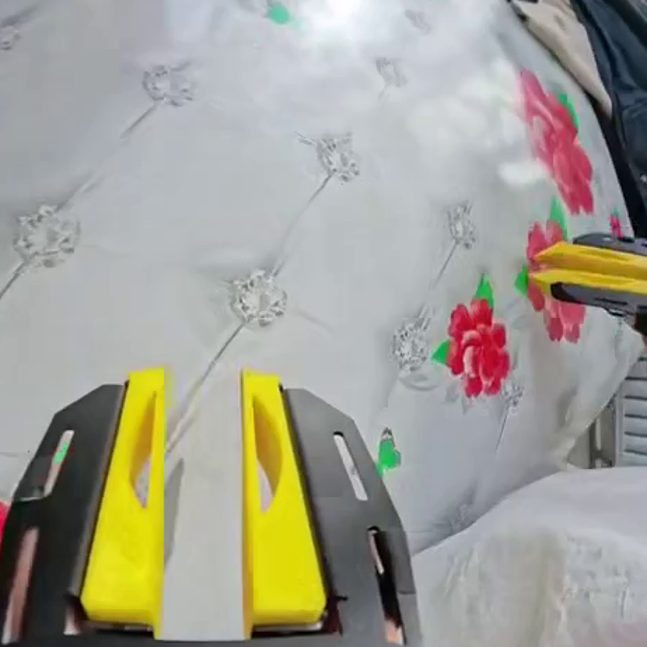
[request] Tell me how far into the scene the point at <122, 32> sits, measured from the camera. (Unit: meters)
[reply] 0.189 metres
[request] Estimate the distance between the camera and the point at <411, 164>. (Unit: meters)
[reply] 0.293 metres
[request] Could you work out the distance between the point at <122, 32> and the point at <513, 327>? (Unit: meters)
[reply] 0.369 metres
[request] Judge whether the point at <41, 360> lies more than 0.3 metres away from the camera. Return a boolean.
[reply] false
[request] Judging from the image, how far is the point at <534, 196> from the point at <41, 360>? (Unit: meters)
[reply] 0.464 metres
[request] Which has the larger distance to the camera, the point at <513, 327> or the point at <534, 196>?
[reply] the point at <534, 196>
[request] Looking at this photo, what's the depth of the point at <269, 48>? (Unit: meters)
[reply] 0.242 metres
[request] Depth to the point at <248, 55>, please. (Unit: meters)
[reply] 0.232 metres
